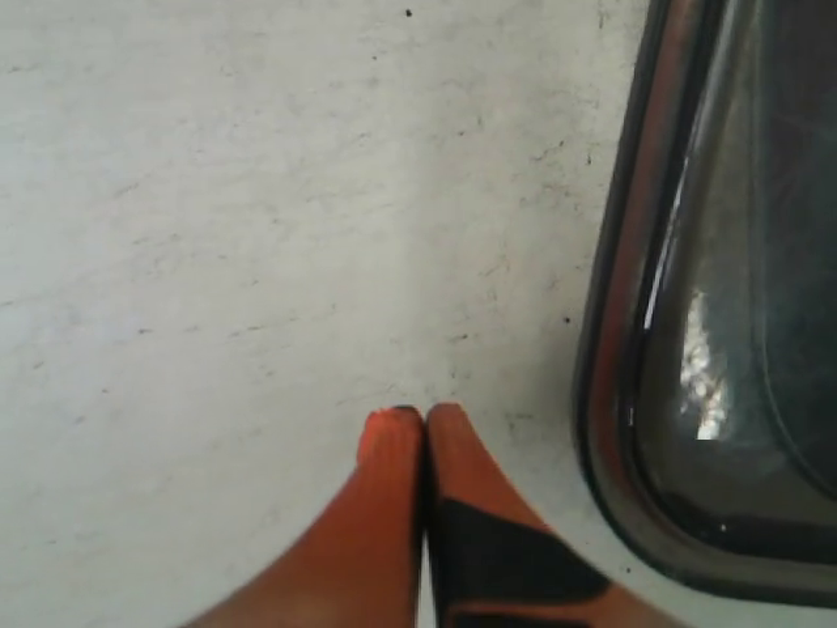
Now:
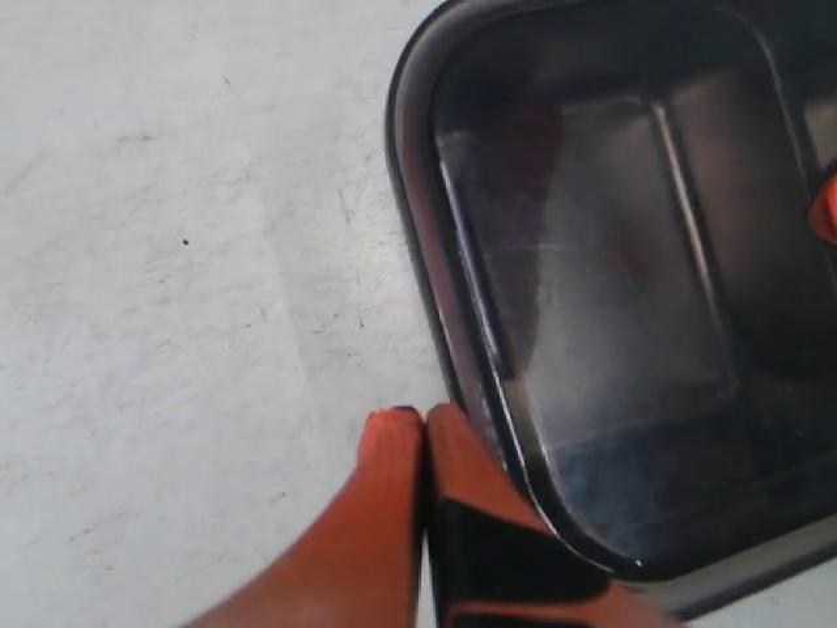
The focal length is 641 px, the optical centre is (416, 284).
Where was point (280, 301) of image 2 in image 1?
[501, 112]
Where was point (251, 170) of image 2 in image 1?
out of view
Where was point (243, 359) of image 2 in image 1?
[448, 173]
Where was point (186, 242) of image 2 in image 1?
[406, 14]
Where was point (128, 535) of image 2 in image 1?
[295, 344]
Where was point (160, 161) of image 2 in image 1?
out of view
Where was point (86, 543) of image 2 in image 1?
[250, 342]
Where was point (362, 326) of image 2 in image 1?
[590, 162]
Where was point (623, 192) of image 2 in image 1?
out of view
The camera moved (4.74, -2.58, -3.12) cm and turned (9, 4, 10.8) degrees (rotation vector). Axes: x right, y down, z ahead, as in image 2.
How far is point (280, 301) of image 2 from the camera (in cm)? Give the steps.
Same point in image 1: (501, 112)
Lens distortion: small
Without the rotation = (501, 112) rotated by (-9, -4, -10.8) degrees = (431, 208)
Shift in x = 431 - 280 = 151 px
Pixels from centre = 431 - 416 = 15 px
Depth = (focal length * move right - pixels from centre * move ahead) / shift = (641 * 4.74 - 15 * (-3.12)) / 151 = (3038.34 - (-46.8)) / 151 = 3085.14 / 151 = 20.4 cm
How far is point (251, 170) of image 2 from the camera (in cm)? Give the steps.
Same point in image 1: out of view, so can't triangulate
Estimated depth ~ 20.8 cm
